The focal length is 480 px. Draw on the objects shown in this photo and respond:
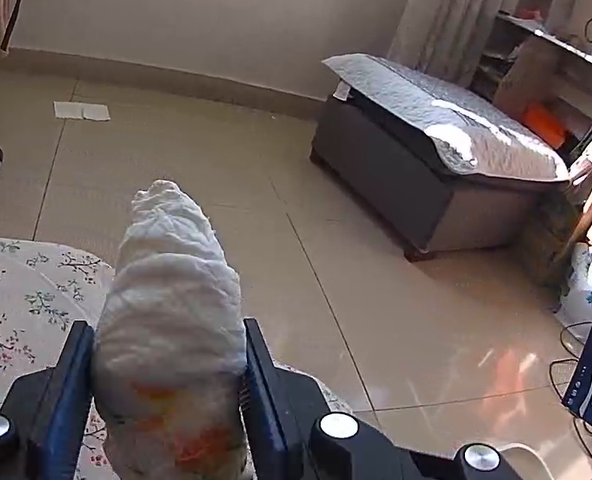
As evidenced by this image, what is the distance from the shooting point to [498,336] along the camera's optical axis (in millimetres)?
1108

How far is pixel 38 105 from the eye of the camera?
127.1 cm

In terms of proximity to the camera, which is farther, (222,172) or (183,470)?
(222,172)

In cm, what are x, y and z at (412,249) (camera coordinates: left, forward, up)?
(-31.1, 125.3, -2.6)

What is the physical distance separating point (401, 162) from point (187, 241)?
117.9cm

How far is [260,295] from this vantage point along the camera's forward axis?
3.061 feet

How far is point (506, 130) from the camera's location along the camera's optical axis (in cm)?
121.6

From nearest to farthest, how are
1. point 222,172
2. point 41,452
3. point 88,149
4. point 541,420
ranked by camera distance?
point 41,452
point 541,420
point 88,149
point 222,172

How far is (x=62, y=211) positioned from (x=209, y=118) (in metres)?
0.784

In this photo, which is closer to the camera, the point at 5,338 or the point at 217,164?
the point at 5,338

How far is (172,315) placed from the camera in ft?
0.336

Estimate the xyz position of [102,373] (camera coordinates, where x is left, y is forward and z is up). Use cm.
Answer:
(4.1, 9.8, -3.0)

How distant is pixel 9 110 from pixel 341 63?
1.014 meters

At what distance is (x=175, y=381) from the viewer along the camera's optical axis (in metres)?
0.098

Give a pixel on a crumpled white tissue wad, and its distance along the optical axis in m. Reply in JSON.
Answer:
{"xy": [172, 326], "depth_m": 0.102}

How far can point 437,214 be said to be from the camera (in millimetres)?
1161

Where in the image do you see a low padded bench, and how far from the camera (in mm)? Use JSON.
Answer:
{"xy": [432, 146], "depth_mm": 1137}

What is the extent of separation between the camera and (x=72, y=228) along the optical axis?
0.884m

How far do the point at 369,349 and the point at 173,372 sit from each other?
2.794 ft
